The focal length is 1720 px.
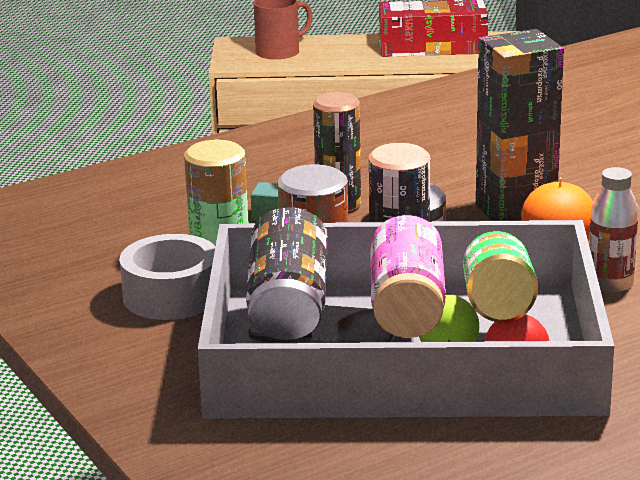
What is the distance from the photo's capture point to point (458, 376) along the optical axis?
1.579 metres

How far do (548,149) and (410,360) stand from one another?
17.55 inches

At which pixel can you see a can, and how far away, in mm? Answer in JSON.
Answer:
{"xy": [499, 277], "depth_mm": 1600}

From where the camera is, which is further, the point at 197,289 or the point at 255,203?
the point at 255,203

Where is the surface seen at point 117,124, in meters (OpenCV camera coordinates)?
(-0.463, -0.264, 3.919)

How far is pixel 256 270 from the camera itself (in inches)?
66.12

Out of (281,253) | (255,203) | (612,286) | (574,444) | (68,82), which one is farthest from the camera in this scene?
(68,82)

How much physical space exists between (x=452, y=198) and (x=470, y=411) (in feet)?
1.556

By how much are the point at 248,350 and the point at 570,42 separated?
2.788 m

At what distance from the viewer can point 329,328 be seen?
67.17 inches

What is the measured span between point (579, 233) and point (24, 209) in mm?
668

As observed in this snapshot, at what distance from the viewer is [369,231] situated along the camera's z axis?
1.794 metres

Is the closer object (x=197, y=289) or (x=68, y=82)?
(x=197, y=289)

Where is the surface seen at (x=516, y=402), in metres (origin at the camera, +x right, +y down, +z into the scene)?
(0.182, 0.151, 1.590)

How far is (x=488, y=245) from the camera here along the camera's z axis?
165.0 cm

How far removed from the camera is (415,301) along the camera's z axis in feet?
5.272

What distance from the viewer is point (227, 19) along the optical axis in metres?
4.544

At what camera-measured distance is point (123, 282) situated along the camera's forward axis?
70.54 inches
